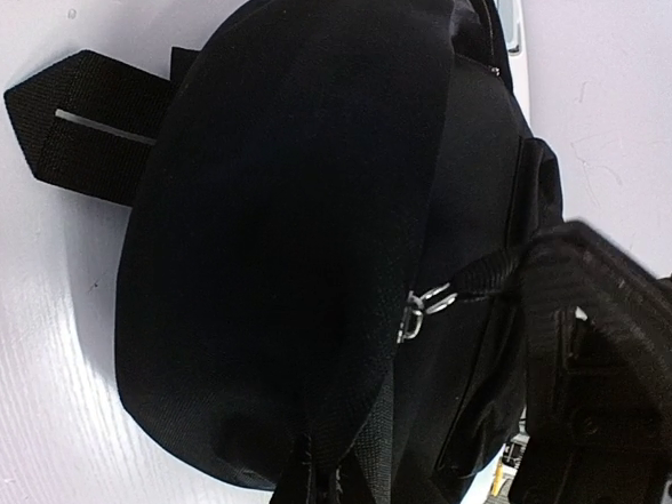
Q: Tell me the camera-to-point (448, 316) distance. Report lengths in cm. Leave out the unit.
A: 18.6
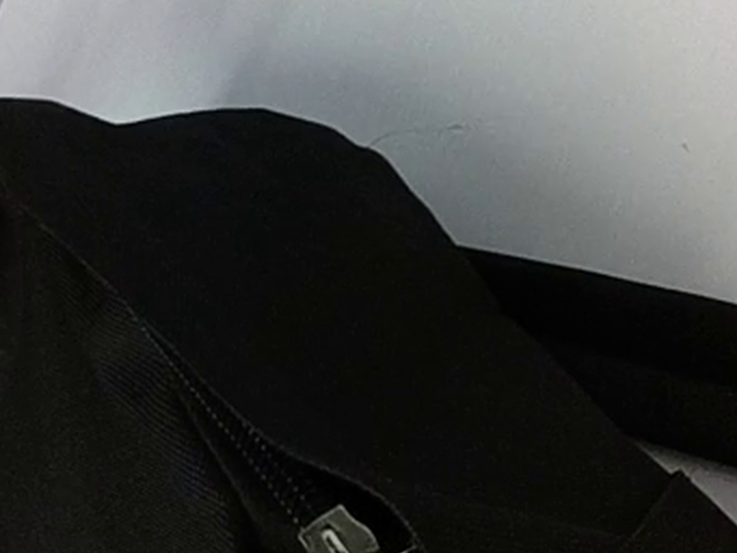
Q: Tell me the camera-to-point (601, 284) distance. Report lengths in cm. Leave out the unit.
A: 22.3
